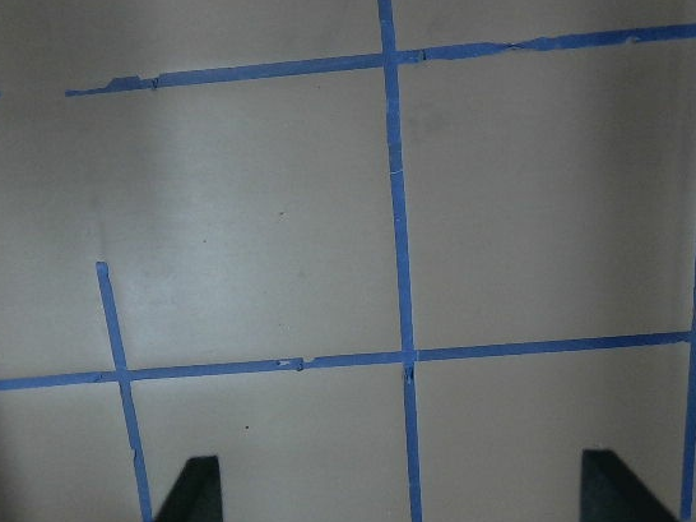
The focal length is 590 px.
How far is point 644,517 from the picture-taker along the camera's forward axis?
0.374ft

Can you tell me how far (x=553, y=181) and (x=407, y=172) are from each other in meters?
0.114

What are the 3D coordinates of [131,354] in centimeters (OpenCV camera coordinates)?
(-18.5, 8.0, 51.0)

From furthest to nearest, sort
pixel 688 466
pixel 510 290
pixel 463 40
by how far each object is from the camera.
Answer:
pixel 688 466 > pixel 510 290 > pixel 463 40

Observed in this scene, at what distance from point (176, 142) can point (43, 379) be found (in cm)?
24.2

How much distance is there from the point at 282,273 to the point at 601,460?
0.369m

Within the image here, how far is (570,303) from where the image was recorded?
0.485m

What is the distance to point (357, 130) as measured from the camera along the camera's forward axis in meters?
0.456

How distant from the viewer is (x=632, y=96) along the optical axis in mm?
442

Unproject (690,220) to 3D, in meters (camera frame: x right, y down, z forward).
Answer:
(0.270, -0.032, 0.464)

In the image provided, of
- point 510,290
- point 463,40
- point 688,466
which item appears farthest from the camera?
point 688,466

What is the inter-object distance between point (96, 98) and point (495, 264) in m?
0.339

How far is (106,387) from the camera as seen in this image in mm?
519

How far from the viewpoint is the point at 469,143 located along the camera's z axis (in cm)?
45.6

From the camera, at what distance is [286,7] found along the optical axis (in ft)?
1.430

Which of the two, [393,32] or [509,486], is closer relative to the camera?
[393,32]

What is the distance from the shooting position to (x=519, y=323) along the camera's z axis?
0.491 m

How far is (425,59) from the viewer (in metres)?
0.441

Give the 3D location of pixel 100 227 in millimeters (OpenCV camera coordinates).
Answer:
(-201, -27, 483)

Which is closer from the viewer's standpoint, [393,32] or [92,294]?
[393,32]

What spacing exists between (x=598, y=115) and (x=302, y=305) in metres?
0.275

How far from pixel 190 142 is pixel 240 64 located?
0.071 m

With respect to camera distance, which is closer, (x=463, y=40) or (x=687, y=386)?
(x=463, y=40)
